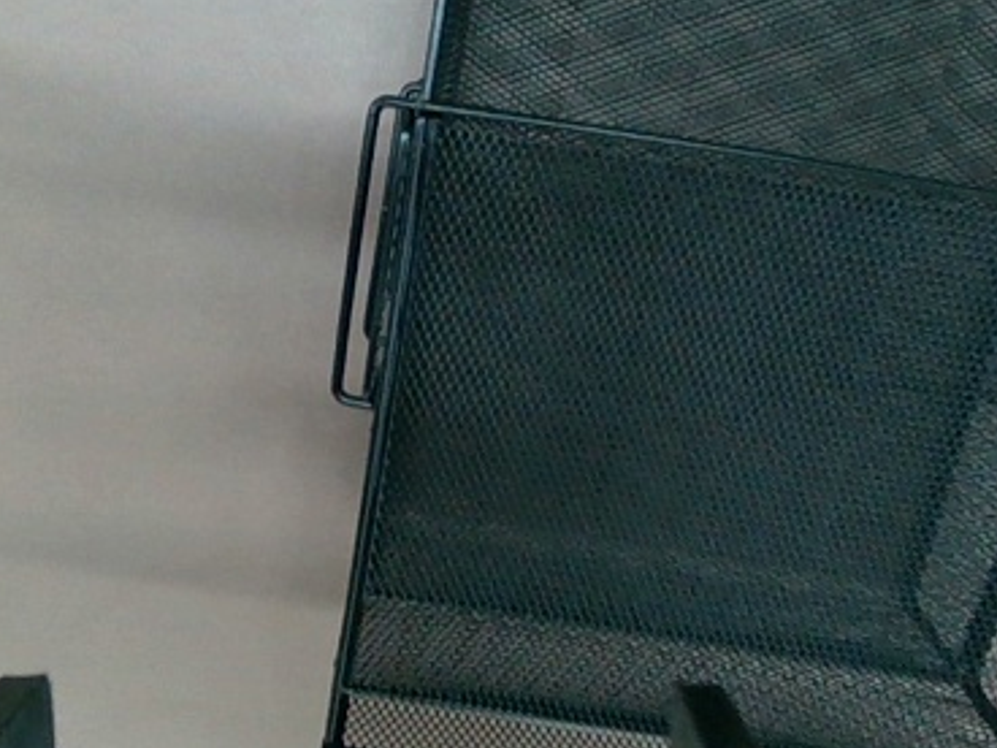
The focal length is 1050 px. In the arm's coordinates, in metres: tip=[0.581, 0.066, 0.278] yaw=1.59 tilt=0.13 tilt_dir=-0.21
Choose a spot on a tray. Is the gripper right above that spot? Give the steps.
Tray: at (383, 321)
Where the gripper would land: (426, 306)
Error right in the picture ≈ -0.009 m
Error up in the picture ≈ 0.025 m
Picture right, in the arm's axes = (cos(yaw), sin(yaw)) = (cos(1.59), sin(1.59)) = (-0.019, 1.000)
Picture up, in the arm's axes = (-sin(yaw), cos(yaw)) = (-1.000, -0.019)
Move = error right × picture right + error up × picture up = -0.009 × (-0.019, 1.000) + 0.025 × (-1.000, -0.019) = (-0.025, -0.009) m
Goal = tip + move = (0.581, 0.066) + (-0.025, -0.009) = (0.556, 0.057) m
Length of the move = √((-0.025)² + (-0.009)²) = 0.027 m
Lined up (within 0.02 m)? 0.027 ≥ 0.02, so no
